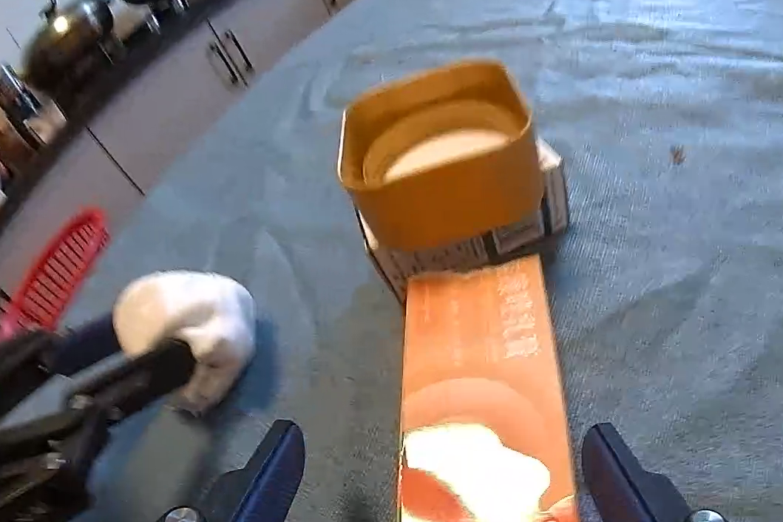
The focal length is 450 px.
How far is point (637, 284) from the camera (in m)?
0.156
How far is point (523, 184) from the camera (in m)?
0.133
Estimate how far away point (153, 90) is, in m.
0.763
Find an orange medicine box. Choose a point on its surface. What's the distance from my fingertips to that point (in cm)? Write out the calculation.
Where the fingertips would meet: at (445, 430), depth ≈ 12.9 cm
Orange medicine box: at (484, 485), depth ≈ 10.8 cm
Ahead = object depth - fingertip depth = 10.8 - 12.9 = -2.1 cm
Right of the fingertips ≈ 1.0 cm
Down from the fingertips ≈ 0.9 cm
Straight-line distance = √(ahead² + right² + down²) = √((-2.1)² + 1.0² + 0.9²) = 2.5 cm
